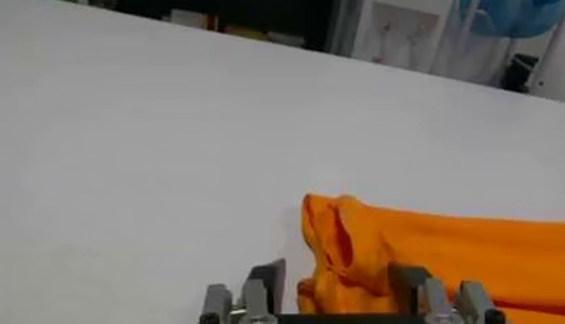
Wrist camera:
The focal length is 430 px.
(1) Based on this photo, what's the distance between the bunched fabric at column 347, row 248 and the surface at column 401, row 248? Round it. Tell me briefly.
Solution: approx 0.04 m
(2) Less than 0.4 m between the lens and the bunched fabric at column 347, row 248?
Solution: Yes.
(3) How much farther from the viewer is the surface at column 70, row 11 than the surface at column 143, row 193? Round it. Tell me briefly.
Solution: Roughly 0.29 m.
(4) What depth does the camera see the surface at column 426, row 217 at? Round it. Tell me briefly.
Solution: Around 0.27 m.
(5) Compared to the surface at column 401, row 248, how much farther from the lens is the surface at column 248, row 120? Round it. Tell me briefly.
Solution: Just about 0.12 m.
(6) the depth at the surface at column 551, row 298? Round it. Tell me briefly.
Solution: The surface at column 551, row 298 sits about 0.22 m away.
